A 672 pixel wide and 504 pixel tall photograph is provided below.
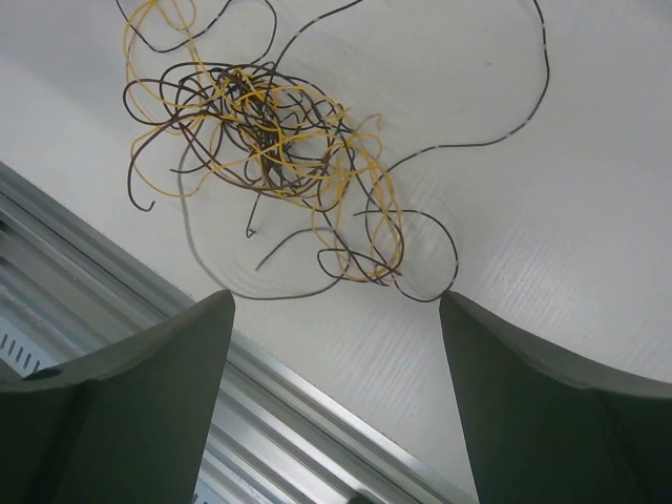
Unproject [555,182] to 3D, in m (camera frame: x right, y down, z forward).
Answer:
(0.140, -0.048, 0.261)

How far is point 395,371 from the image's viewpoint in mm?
295

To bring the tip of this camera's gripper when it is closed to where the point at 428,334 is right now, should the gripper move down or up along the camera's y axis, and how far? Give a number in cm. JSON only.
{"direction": "down", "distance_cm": 3.6}

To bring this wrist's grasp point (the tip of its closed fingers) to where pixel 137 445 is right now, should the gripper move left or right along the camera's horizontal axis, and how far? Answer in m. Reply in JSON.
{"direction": "left", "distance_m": 0.039}

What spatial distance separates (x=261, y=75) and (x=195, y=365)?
25.1 cm

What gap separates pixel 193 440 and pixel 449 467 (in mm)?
234

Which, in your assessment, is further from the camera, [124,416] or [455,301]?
[455,301]

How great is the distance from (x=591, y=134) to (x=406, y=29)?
0.140 m

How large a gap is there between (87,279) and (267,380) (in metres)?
0.189

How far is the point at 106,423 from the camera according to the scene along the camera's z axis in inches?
2.80

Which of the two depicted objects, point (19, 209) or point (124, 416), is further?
point (19, 209)

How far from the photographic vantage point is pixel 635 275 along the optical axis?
0.252 meters

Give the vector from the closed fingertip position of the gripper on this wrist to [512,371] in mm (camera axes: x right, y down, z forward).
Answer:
(40, 7, -60)

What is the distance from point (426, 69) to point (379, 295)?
0.524 ft

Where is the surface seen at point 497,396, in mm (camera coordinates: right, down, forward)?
(38, 33, 98)

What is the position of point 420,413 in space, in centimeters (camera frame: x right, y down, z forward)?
(5.9, 11.1, 29.2)

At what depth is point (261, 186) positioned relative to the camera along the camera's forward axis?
313 mm

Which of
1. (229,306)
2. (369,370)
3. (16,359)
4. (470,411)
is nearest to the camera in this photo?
(470,411)

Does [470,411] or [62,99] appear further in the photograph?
[62,99]

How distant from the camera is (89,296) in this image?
363mm

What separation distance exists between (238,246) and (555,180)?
23.0 cm

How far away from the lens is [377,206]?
11.51 inches

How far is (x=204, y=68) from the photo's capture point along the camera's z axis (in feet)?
1.051

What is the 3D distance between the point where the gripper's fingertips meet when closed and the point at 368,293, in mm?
150

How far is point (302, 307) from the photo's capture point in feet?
1.022

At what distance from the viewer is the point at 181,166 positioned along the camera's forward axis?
1.095 ft

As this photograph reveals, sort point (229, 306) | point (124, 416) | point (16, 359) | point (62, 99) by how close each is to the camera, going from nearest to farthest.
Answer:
point (124, 416), point (229, 306), point (62, 99), point (16, 359)
